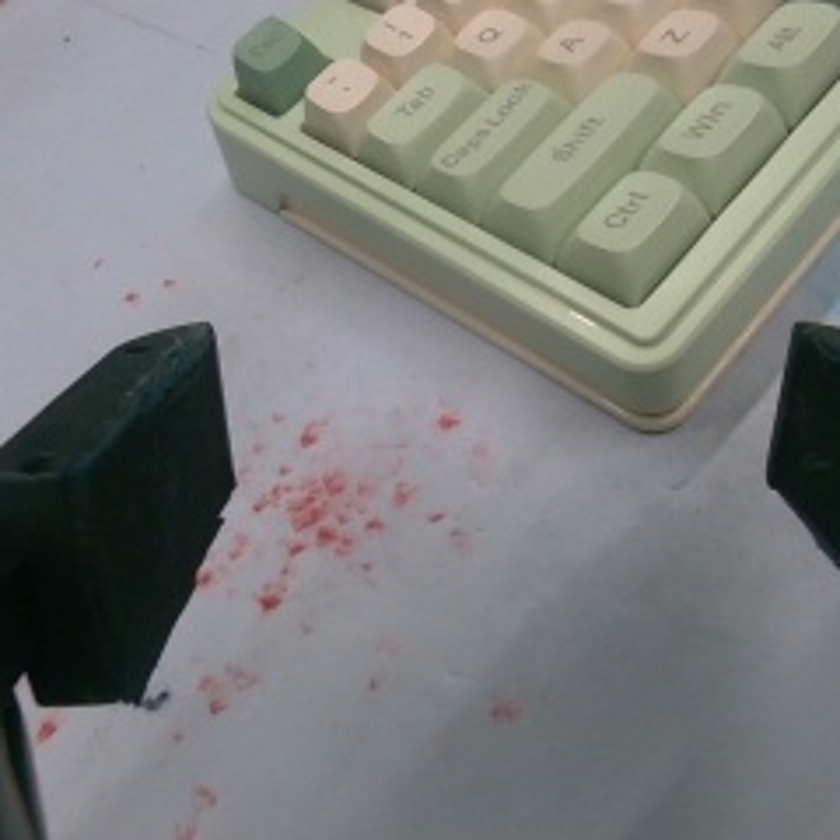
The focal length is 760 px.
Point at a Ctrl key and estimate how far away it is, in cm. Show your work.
Pixel: (645, 222)
Edge pixels: (591, 286), (677, 185)
Size in pixels = sqrt((677 - 591)^2 + (286 - 185)^2) = 133 px
Real size ≈ 2.2 cm
Depth = focal length * real size / size in pixels = 760 * 2.2 / 133 = 12.6 cm
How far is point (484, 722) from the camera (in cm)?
12.5
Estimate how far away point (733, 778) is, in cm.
11.0
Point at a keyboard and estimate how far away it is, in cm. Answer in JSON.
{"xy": [589, 166], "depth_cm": 13.7}
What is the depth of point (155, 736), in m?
0.143
